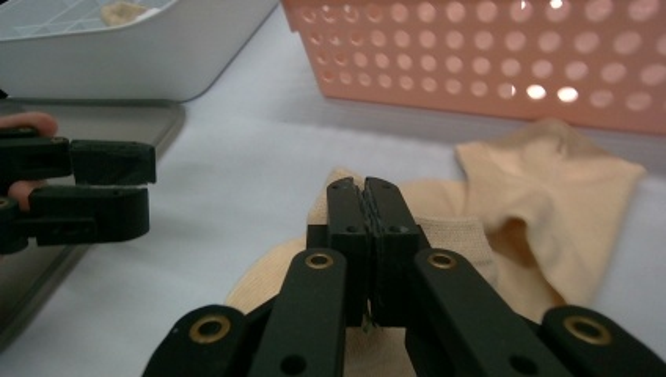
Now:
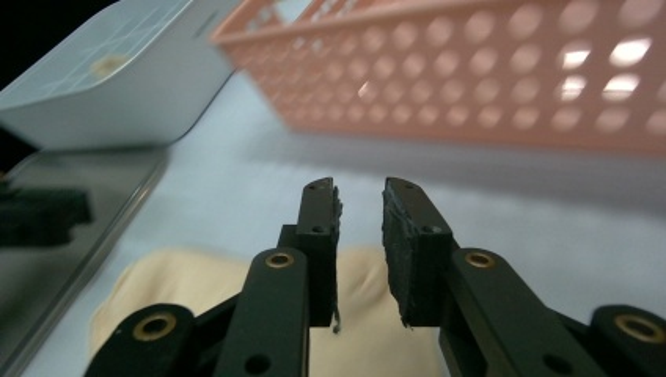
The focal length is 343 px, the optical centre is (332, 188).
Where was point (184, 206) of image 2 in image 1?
[215, 159]
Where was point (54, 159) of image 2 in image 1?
[28, 108]
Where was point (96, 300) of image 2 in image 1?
[121, 245]
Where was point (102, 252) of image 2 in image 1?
hidden
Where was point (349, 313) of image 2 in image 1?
hidden
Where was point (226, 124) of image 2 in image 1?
[250, 88]
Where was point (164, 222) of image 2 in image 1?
[192, 173]
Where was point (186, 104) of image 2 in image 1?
[207, 63]
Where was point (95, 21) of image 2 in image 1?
out of view
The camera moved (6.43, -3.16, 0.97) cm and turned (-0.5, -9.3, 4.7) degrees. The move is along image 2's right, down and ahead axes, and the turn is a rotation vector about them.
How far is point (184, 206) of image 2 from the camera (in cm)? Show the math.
Same point in image 1: (215, 159)
Lens distortion: small
Corrected for the turn = (215, 159) rotated by (0.5, 9.3, -4.7) degrees = (272, 164)
Parallax in x = 272 - 184 = 88 px
Pixels from centre = 272 - 332 = -60 px
Depth = (focal length * move right - pixels from centre * move ahead) / parallax = (343 * 6.43 - (-60) * 0.97) / 88 = (2205.49 - (-58.2)) / 88 = 2263.69 / 88 = 25.7 cm
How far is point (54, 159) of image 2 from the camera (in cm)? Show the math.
Same point in image 1: (28, 108)
Lens distortion: small
Corrected for the turn = (28, 108) rotated by (0.5, 9.3, -4.7) degrees = (110, 135)
Parallax in x = 110 - 54 = 56 px
Pixels from centre = 110 - 332 = -222 px
Depth = (focal length * move right - pixels from centre * move ahead) / parallax = (343 * 6.43 - (-222) * 0.97) / 56 = (2205.49 - (-215.34)) / 56 = 2420.83 / 56 = 43.2 cm
